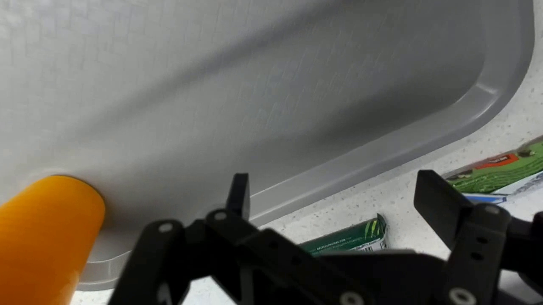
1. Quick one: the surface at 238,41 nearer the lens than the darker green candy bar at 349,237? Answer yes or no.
yes
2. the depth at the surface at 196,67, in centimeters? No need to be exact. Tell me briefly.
The surface at 196,67 has a depth from the camera of 20 centimeters.
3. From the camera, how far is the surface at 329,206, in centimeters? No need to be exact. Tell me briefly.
The camera sees the surface at 329,206 at a depth of 27 centimeters.
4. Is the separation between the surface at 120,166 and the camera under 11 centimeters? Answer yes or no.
no
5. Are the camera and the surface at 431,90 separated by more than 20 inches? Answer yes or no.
no
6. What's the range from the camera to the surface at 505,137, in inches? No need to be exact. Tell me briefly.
Seen from the camera, the surface at 505,137 lies at a depth of 10 inches.
